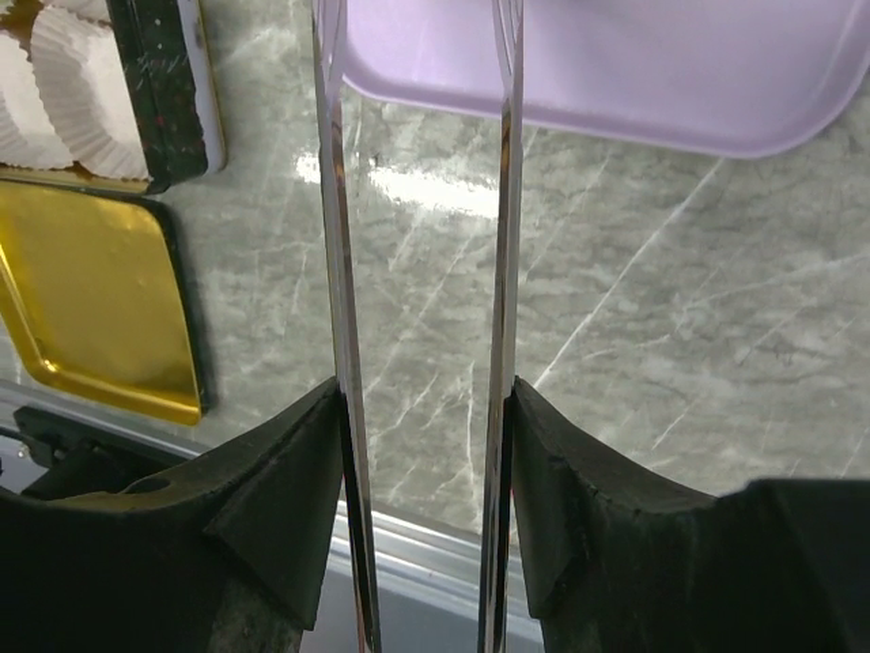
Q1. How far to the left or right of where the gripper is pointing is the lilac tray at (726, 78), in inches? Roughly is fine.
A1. right 5 in

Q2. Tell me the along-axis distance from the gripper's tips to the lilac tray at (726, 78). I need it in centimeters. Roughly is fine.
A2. approximately 13 cm

